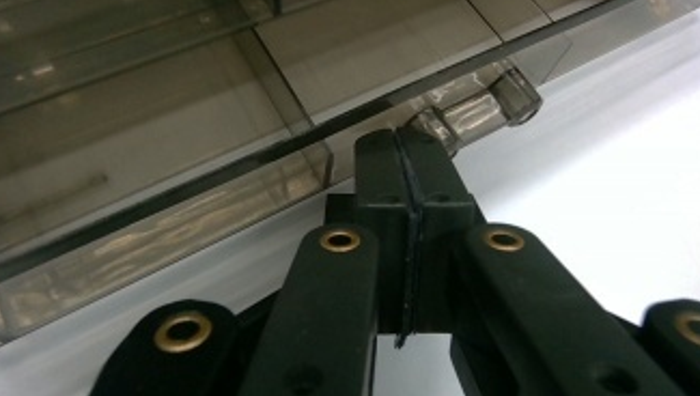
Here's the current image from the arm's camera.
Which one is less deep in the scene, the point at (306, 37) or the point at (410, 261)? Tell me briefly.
The point at (410, 261), I think.
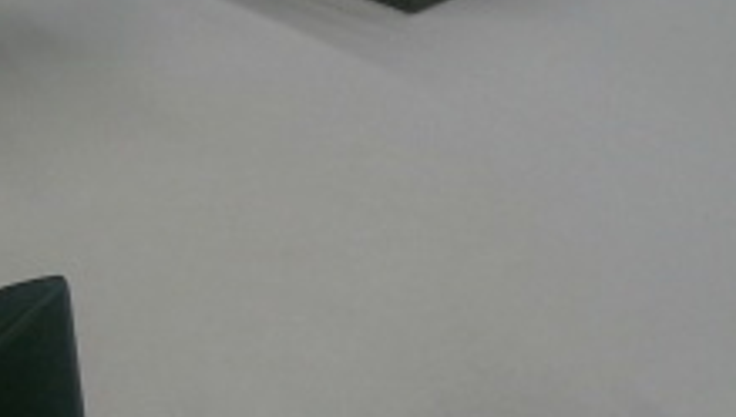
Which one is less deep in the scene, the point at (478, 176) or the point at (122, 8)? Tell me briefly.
The point at (478, 176), I think.
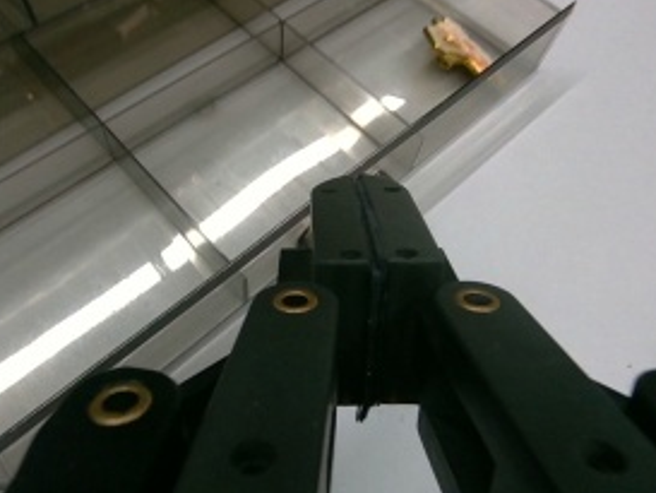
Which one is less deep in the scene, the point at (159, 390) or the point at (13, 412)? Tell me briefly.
The point at (159, 390), I think.
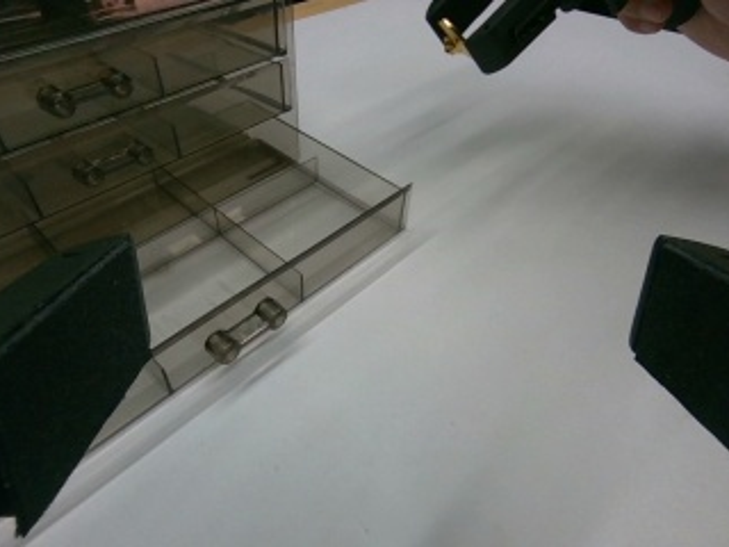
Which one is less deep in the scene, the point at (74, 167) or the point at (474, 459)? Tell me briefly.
The point at (474, 459), I think.
